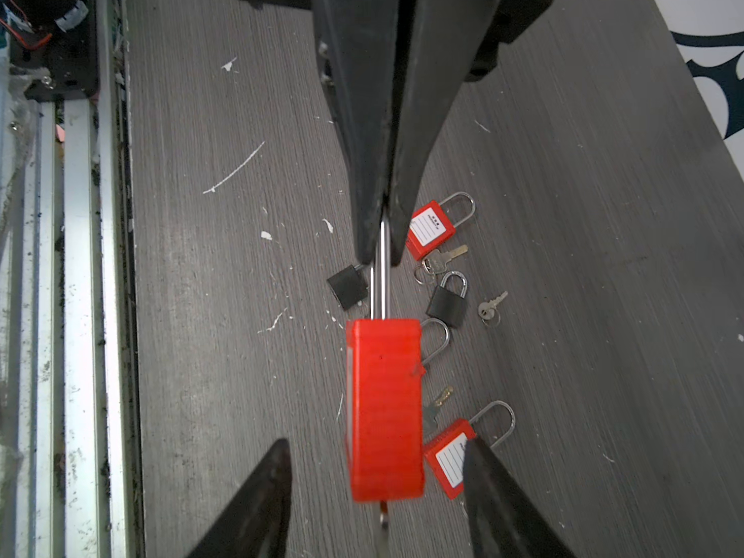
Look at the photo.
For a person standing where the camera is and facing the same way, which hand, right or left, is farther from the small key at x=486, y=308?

left

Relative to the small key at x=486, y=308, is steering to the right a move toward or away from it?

toward

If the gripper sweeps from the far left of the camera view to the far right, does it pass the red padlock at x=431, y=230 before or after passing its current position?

after

